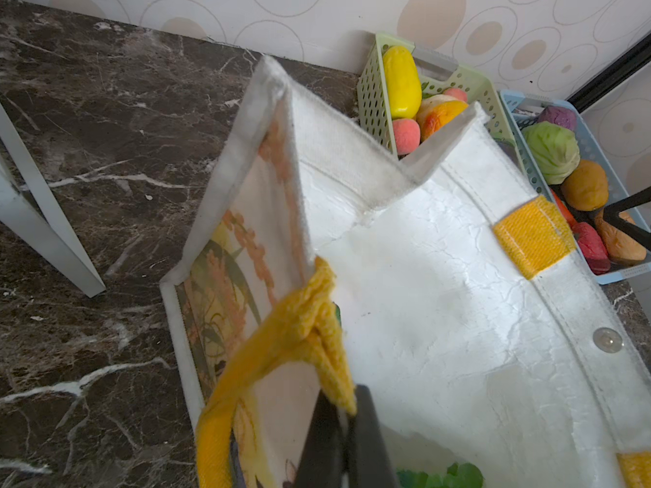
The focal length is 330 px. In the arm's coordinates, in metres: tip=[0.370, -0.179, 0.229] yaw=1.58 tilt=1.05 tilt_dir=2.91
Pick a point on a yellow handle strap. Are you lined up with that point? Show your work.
Yellow handle strap: at (300, 329)
Going straight down, the gripper lands at: (235, 422)
Offset right in the image ≈ -0.018 m (as if seen from straight overhead; perspective puts the point's pixel right of the landing spot)
Offset up in the image ≈ 0.015 m
Image right, in the arm's axes = (cos(yaw), sin(yaw)) = (cos(1.58), sin(1.58)) = (-0.009, 1.000)
Image up, in the arm's axes = (-sin(yaw), cos(yaw)) = (-1.000, -0.009)
Move = offset right · image right + offset up · image up = -0.018 · (-0.009, 1.000) + 0.015 · (-1.000, -0.009) = (-0.015, -0.018) m
New position = tip + move = (0.370, -0.179) + (-0.015, -0.018) = (0.355, -0.197) m
Length of the move = √((-0.015)² + (-0.018)²) = 0.023 m
Lined up (within 0.02 m)? 0.023 ≥ 0.02, so no
